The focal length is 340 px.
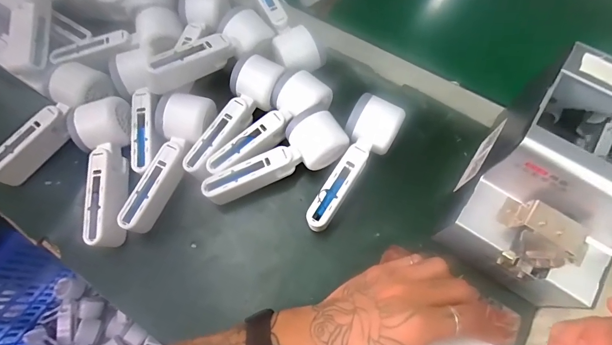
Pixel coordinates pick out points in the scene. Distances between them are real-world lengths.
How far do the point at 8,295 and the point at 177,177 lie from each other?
2.142 ft

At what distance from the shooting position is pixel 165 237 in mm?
389

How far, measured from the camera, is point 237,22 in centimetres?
42.4

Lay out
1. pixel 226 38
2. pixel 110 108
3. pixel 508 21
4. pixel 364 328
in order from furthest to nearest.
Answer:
pixel 508 21
pixel 226 38
pixel 110 108
pixel 364 328

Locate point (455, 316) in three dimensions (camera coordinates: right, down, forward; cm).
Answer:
(11.3, 10.9, 26.1)

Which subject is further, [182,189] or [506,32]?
[506,32]

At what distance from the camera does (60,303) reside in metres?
0.848

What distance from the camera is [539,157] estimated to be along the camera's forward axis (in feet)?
0.860

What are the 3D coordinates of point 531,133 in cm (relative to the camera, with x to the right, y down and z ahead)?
(17.3, -3.0, 26.3)

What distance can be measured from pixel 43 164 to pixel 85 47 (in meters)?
0.151

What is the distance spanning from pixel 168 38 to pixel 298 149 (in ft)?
0.740

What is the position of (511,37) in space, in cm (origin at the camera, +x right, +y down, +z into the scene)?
(37.3, -24.5, 62.0)

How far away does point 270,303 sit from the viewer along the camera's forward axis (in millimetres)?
363

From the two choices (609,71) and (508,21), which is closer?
(609,71)

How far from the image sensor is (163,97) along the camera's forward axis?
1.262ft

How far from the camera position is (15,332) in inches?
31.70

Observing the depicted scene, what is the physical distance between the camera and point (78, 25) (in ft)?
1.445

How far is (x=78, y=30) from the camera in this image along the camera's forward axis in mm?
438

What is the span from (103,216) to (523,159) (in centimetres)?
39.0

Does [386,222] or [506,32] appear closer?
[386,222]

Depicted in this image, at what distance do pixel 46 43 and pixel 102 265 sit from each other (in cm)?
27.9

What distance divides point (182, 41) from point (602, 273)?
0.483 meters

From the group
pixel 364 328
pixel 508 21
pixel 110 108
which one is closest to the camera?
pixel 364 328
